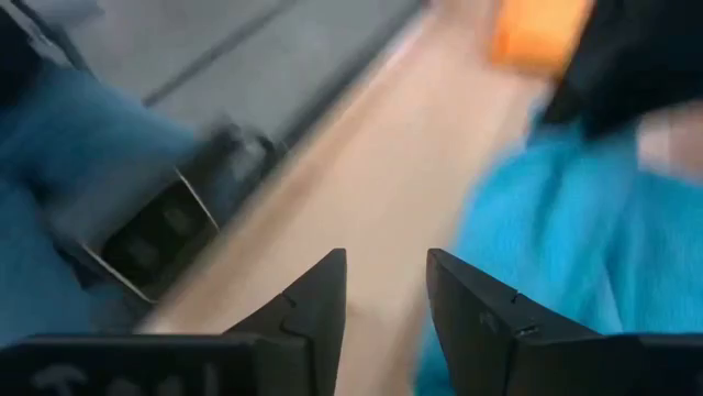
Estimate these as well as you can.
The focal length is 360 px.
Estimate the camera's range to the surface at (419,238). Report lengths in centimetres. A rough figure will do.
17 centimetres or so.

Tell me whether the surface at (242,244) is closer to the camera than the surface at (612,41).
No.

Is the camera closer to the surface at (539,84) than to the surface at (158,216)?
No.

